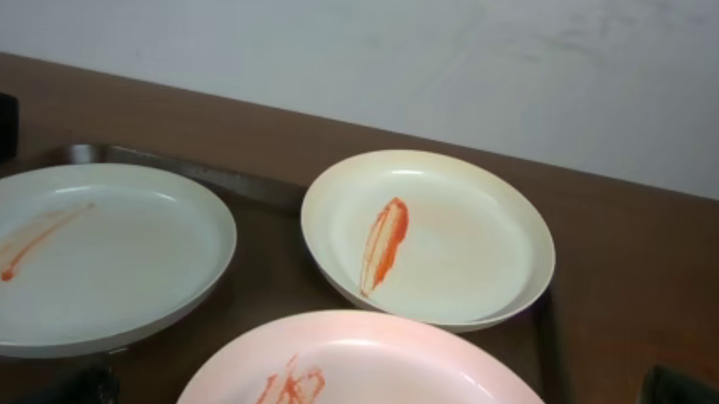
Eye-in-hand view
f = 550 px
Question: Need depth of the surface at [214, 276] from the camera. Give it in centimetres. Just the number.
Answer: 34.9

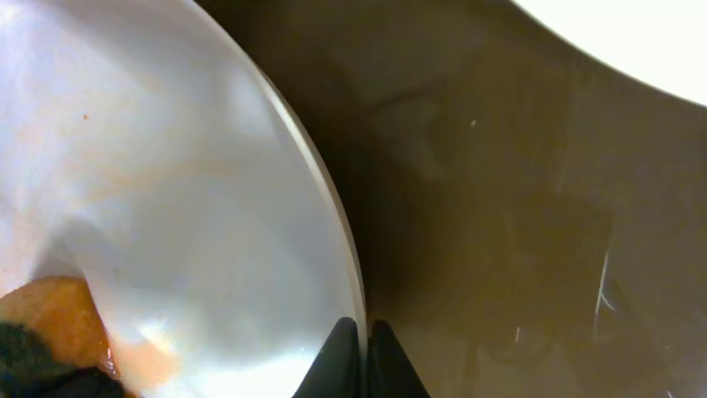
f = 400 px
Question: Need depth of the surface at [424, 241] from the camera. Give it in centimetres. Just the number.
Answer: 10.4

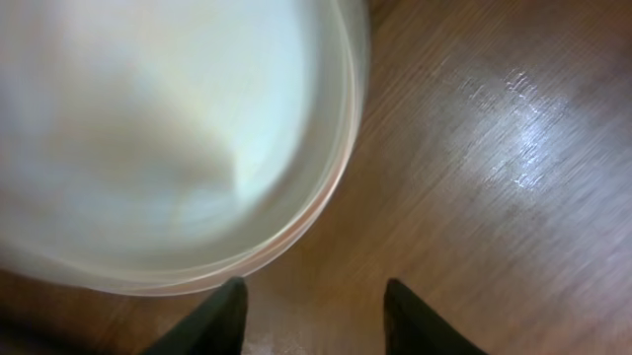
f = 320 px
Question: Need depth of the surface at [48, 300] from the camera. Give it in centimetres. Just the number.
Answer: 18.5

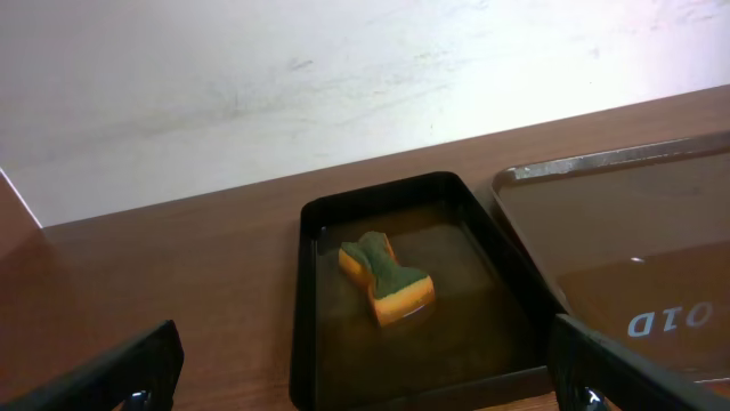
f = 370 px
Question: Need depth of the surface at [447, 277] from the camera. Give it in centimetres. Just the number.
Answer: 34.7

